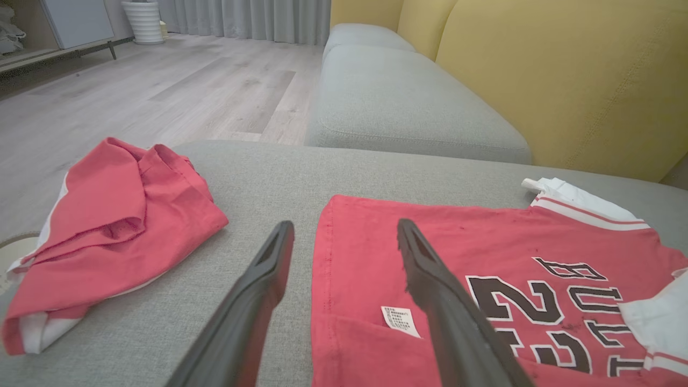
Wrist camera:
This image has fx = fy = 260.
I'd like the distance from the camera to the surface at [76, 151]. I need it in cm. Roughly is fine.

101 cm.

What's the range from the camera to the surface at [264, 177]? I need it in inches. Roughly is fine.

14 in.

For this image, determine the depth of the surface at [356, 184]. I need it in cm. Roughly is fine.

35 cm.

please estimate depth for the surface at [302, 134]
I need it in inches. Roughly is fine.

53 in.

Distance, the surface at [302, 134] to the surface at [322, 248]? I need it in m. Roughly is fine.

1.17 m.

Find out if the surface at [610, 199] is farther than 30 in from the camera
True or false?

False.

